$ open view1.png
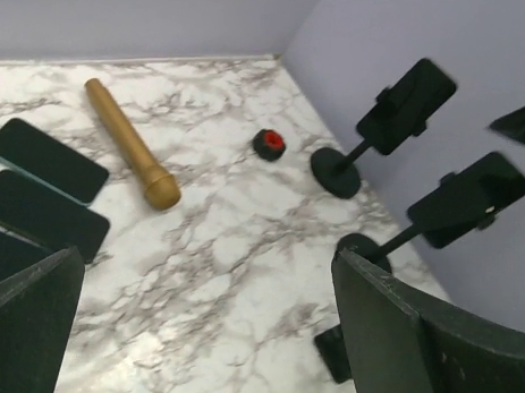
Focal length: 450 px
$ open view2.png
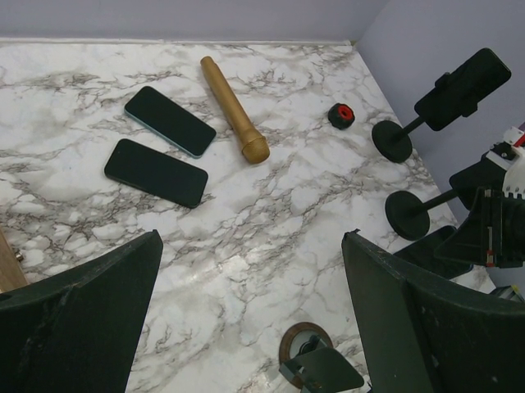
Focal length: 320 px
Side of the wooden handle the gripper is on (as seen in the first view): right
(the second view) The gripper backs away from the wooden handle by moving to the right.
